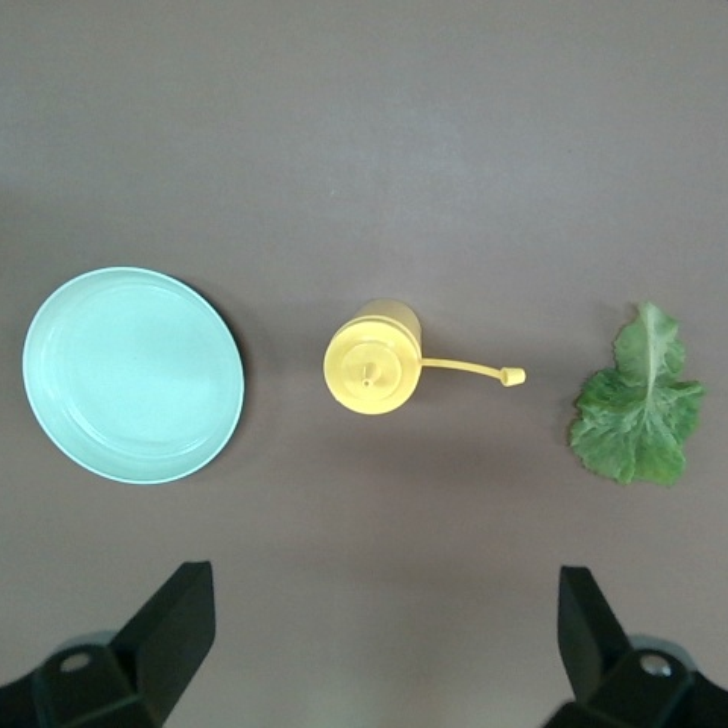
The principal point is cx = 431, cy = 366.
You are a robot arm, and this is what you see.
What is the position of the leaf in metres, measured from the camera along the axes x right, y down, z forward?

(0.186, 0.042, 0.528)

